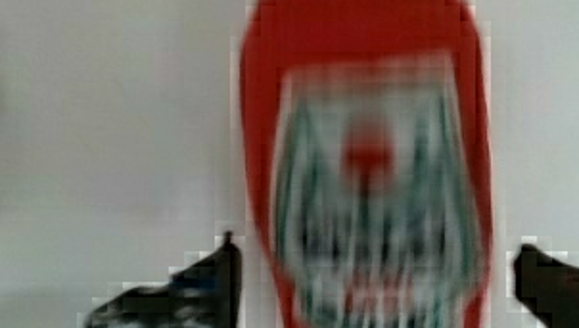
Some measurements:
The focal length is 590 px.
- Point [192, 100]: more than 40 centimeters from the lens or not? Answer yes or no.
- No
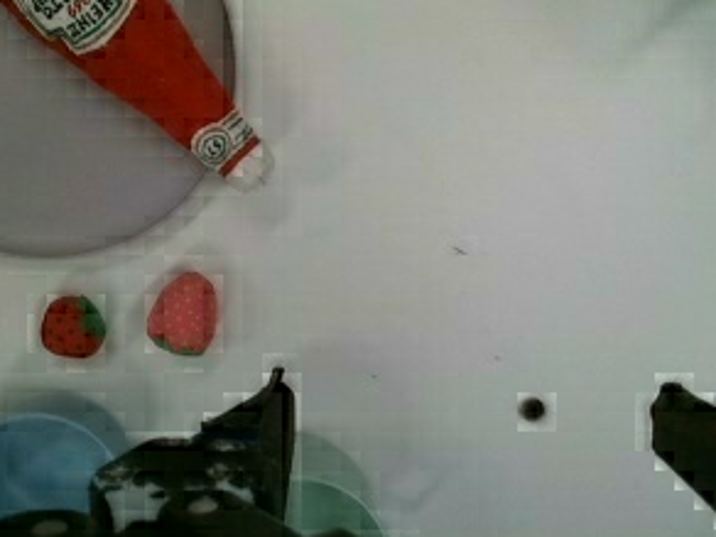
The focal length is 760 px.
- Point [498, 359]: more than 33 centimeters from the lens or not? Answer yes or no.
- Yes
